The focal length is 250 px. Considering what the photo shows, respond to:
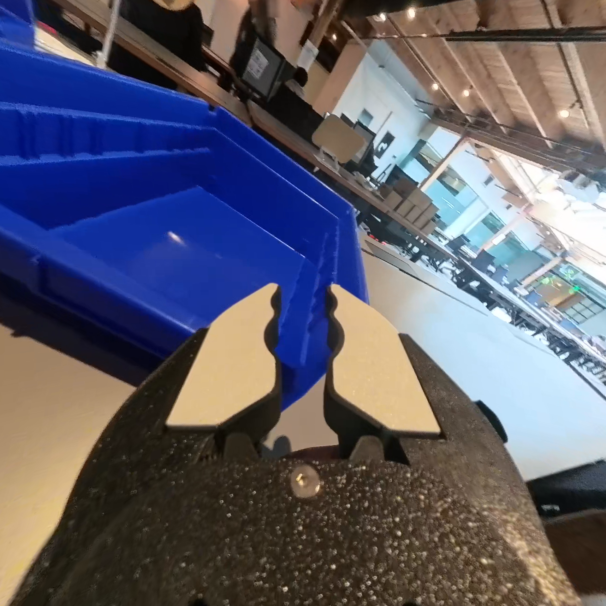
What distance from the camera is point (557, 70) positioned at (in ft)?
12.604

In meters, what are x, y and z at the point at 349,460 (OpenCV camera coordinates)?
(0.009, 0.032, 0.052)

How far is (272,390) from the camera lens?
0.232ft

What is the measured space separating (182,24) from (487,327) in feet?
10.664

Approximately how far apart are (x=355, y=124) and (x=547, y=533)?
111.78 inches

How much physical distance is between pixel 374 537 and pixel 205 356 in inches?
2.41

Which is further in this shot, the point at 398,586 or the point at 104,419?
the point at 104,419

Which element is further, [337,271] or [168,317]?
[337,271]

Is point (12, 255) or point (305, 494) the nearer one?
point (305, 494)

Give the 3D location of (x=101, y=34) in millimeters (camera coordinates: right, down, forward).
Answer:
(-1062, -1410, 1337)

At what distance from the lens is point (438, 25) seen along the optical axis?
4485 millimetres

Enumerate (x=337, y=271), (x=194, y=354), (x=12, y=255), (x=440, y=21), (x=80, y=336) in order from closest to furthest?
1. (x=194, y=354)
2. (x=12, y=255)
3. (x=80, y=336)
4. (x=337, y=271)
5. (x=440, y=21)

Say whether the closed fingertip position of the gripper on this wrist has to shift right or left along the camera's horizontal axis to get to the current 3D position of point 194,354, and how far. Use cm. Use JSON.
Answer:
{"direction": "left", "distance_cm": 3.4}

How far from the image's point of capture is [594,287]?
4.904 meters

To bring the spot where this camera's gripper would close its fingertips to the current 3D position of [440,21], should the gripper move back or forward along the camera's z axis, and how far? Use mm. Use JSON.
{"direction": "forward", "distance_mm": 4243}

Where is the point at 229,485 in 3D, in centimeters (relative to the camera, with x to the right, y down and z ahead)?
(-1.4, 3.4, 4.8)

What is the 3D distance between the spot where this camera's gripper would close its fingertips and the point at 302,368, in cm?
4.8

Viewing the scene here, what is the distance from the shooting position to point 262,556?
4.0cm

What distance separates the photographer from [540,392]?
0.788 meters

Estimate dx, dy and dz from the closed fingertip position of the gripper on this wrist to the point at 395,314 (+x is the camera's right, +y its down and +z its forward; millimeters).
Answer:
(187, 33, 372)

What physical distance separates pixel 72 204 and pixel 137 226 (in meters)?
0.049

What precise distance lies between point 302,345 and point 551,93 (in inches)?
273.23

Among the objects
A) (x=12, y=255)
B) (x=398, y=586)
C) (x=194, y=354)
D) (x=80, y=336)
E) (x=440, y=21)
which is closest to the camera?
(x=398, y=586)

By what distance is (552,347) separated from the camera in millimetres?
4781

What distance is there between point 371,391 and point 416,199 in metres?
2.806

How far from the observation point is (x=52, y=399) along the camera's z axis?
4.76 inches

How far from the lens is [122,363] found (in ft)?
0.490
